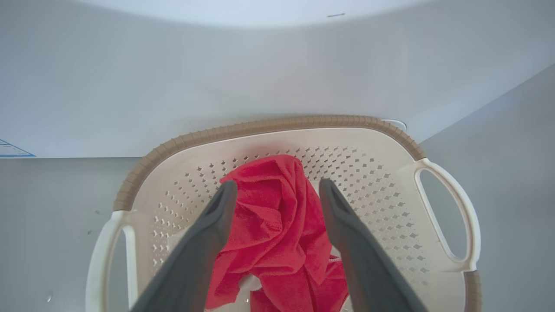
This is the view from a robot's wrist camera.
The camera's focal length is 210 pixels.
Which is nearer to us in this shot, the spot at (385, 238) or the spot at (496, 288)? spot at (385, 238)
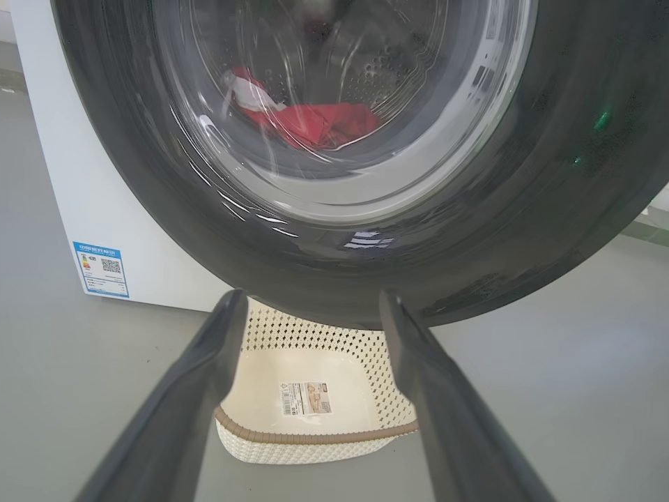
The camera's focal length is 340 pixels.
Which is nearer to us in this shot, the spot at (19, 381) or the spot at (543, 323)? spot at (19, 381)
